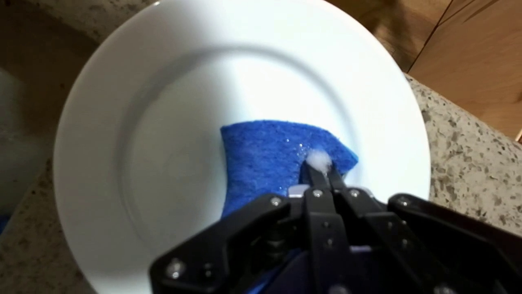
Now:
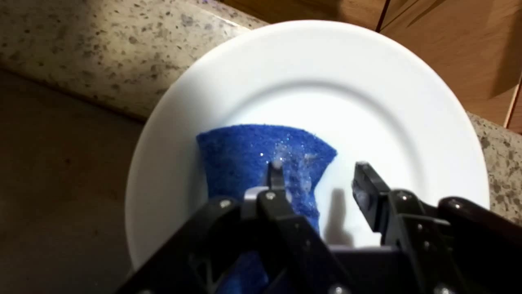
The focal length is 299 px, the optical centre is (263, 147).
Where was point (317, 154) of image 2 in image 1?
moved
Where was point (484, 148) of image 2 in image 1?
[423, 122]
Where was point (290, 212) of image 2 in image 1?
on the gripper
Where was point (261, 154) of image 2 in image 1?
moved
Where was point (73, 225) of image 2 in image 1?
hidden
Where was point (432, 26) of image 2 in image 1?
[487, 22]
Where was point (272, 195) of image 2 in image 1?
on the gripper
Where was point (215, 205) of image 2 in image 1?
on the gripper
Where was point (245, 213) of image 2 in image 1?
on the gripper
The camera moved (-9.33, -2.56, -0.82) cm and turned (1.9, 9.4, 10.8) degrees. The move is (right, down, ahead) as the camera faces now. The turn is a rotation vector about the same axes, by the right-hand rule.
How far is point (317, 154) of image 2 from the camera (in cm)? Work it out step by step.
Match in image 1: it moved, so can't triangulate
Estimated depth ≈ 17.9 cm
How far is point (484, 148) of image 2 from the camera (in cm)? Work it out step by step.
Match in image 1: (423, 122)
Lens distortion: small
With the camera's turn undone = (423, 122) rotated by (-1.9, -9.4, -10.8) degrees = (358, 110)
Disparity in x = 358 − 484 = -126 px
Pixels from centre = 358 − 263 = 95 px
Depth = (focal length × move right − pixels from centre × move ahead) / disparity = (299 × (-9.33) − 95 × (-0.82)) / (-126) = (-2789.67 − (-77.9)) / (-126) = -2711.77 / (-126) = 21.5 cm
